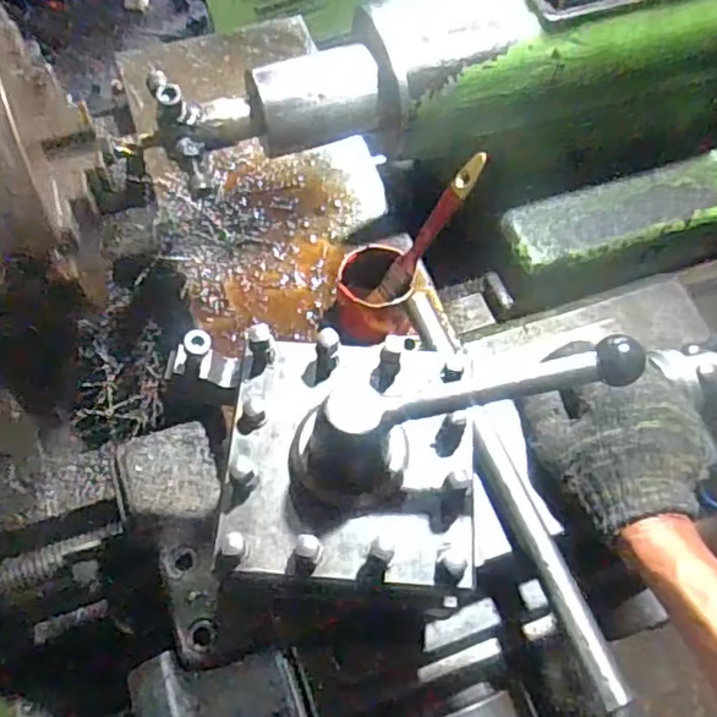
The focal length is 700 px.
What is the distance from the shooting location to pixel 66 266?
18.33 inches

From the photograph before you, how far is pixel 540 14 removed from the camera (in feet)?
1.741

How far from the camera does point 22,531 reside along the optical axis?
729 mm

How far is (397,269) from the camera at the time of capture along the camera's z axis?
0.573 metres

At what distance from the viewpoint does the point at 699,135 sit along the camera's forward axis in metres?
0.706

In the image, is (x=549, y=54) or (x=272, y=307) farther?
(x=272, y=307)

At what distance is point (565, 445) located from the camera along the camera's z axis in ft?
1.511

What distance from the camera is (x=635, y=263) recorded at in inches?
27.81

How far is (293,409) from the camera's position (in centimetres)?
40.7

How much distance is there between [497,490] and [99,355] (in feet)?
1.515

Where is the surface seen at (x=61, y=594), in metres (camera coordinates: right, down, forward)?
(-0.287, 0.228, 0.682)

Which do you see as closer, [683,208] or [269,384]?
[269,384]

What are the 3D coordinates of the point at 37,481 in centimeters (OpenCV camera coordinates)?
(-33.9, 13.0, 74.3)

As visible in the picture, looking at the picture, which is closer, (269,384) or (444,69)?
(269,384)

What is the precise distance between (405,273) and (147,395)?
12.76 inches

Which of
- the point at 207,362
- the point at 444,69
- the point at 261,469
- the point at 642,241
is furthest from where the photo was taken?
the point at 642,241

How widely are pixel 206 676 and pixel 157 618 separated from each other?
0.061 m

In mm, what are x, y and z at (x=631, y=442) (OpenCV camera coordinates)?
(172, 53, 444)

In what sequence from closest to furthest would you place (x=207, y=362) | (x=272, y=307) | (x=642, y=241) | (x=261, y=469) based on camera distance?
(x=261, y=469) < (x=207, y=362) < (x=272, y=307) < (x=642, y=241)

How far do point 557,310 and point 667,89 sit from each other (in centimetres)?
22.0

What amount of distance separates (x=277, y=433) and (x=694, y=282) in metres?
0.548

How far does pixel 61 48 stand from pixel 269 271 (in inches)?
48.41

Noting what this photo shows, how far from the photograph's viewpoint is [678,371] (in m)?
0.529
